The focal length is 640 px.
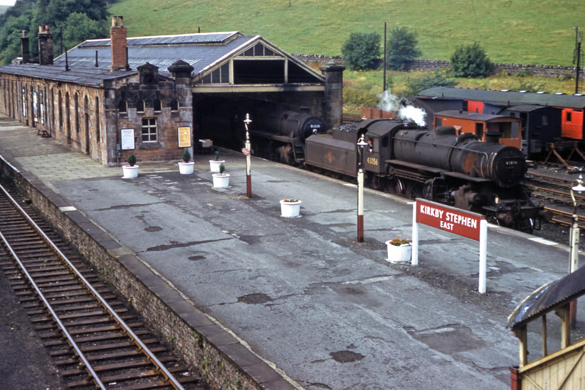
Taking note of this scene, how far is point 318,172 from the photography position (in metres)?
26.8

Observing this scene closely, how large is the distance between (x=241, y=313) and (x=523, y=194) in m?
10.8

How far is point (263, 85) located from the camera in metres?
30.1

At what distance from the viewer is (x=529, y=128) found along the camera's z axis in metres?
28.7

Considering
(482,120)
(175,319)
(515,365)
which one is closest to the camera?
(515,365)

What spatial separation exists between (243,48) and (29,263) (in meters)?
15.9

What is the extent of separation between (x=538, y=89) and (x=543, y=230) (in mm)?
32201

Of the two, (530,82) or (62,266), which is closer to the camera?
(62,266)

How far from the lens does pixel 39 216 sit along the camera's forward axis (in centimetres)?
2183

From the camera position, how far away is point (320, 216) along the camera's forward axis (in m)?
17.6

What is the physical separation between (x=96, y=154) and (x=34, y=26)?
58.2 m

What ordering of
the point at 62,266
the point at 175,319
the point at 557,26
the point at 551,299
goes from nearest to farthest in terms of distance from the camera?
the point at 551,299, the point at 175,319, the point at 62,266, the point at 557,26

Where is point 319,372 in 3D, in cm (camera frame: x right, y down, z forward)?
(36, 235, 855)

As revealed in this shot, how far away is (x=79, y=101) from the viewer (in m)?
30.0

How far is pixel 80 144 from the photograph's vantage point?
1204 inches

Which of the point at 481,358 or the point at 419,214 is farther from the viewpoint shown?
the point at 419,214

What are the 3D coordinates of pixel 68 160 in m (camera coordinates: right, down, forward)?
(-9.89, -1.54, 28.41)

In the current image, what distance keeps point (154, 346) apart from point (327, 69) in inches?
880

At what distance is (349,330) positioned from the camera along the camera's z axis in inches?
390

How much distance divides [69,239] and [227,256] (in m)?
6.57

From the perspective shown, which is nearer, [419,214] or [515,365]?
[515,365]

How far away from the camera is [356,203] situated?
64.1 feet

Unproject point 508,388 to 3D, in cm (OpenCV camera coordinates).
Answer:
(269, 240, 802)
